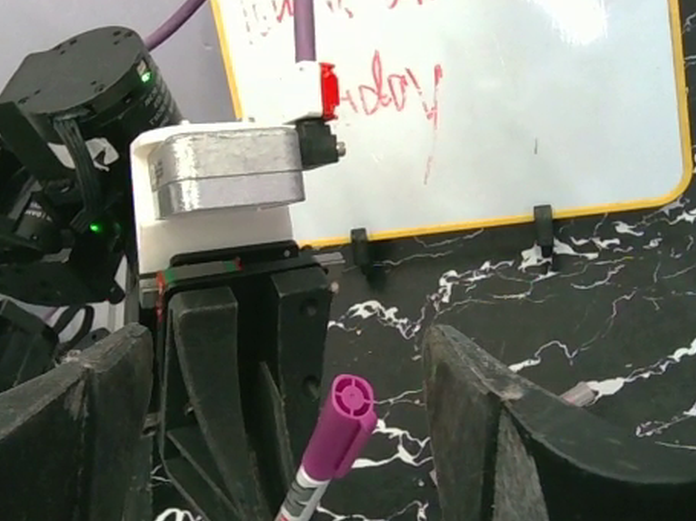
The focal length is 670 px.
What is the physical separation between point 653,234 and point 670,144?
70 millimetres

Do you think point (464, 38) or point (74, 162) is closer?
point (74, 162)

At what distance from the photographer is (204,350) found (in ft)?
0.74

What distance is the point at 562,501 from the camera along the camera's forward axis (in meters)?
0.07

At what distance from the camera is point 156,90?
0.26m

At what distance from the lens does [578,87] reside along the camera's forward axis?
0.48 metres

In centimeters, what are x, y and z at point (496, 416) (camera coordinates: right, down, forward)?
(2.0, 2.1, 9.1)

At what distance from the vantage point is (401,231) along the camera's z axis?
56.2 centimetres

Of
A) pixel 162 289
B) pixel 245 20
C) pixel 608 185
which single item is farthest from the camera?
pixel 245 20

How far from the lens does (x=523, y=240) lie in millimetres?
543

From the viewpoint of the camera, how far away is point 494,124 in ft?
1.68

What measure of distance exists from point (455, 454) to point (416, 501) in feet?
1.15

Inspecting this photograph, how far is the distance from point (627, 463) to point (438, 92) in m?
0.48

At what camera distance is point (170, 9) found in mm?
638

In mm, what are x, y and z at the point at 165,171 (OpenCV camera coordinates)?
(-54, -26, 193)

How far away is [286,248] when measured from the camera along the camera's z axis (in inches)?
9.86

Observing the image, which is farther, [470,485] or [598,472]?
[470,485]

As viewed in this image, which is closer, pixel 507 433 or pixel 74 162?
pixel 507 433

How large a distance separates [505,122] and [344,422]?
0.39 m

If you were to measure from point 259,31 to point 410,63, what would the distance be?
0.434 ft

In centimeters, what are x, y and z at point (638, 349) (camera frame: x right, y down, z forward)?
(19.6, 6.0, 45.7)

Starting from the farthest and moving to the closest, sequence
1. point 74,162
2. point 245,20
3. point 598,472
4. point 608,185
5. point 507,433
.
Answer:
point 245,20 > point 608,185 > point 74,162 > point 507,433 > point 598,472

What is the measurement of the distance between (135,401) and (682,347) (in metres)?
0.41
